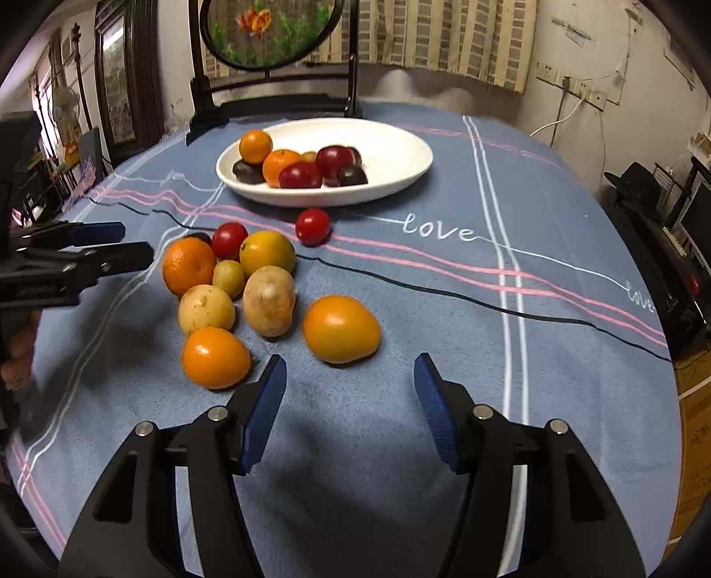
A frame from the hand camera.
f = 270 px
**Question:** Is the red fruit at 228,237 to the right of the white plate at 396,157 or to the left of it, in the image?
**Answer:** Left.

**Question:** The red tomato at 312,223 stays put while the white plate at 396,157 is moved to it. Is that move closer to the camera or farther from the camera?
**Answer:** Closer.

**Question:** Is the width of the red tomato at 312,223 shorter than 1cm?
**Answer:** No.

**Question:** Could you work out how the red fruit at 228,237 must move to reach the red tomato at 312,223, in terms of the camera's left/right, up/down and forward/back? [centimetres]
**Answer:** 6.6cm right; 1.1cm up; 1.3cm forward.

